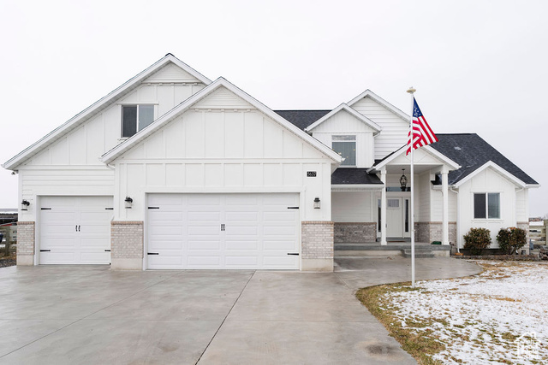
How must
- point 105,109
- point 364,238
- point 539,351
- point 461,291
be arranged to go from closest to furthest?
point 539,351 → point 461,291 → point 105,109 → point 364,238

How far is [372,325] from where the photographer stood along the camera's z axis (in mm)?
5695

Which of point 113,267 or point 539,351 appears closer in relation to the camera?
point 539,351

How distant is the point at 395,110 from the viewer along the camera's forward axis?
17.2 meters

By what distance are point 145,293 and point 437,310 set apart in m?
6.19

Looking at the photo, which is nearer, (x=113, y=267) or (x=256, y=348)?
(x=256, y=348)

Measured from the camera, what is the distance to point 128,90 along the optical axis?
543 inches

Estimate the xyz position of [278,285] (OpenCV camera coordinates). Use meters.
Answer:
(0.12, 2.66, 8.95)

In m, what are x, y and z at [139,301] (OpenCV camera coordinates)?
(-2.82, 2.50, 7.33)

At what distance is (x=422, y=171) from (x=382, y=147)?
87.2 inches

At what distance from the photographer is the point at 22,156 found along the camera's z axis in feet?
41.9

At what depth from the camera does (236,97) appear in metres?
11.5

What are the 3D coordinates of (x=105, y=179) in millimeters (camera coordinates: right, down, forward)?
(-6314, -129, 13086)

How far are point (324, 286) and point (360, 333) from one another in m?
3.55

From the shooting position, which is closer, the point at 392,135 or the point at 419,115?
the point at 419,115

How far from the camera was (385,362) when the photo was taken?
4.22 m

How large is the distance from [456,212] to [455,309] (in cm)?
1089

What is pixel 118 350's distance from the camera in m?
4.64

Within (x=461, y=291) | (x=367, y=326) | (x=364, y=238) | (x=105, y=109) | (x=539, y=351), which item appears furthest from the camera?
(x=364, y=238)

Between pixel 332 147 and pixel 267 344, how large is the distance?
1275 cm

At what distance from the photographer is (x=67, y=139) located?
13.2 metres

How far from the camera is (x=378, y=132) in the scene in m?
16.6

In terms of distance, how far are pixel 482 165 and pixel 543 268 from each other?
18.0 ft
